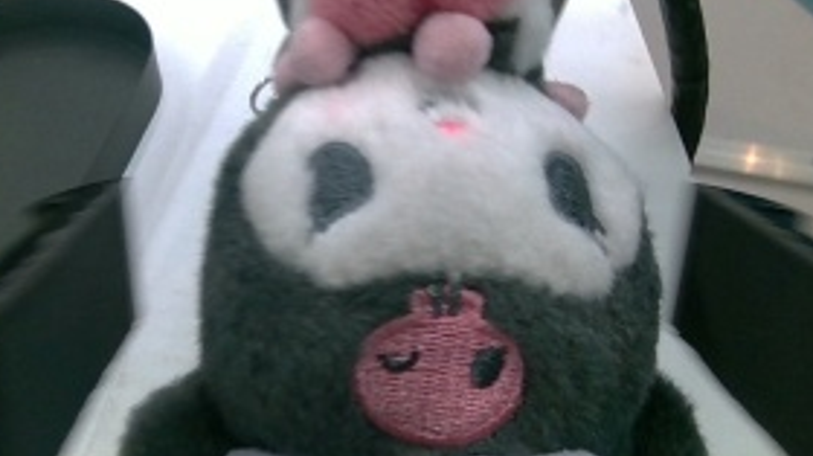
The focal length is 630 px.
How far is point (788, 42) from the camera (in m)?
1.288
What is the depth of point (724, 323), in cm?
8.0
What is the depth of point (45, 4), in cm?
40.2
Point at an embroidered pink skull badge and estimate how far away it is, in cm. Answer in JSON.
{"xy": [436, 361], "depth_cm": 6.5}
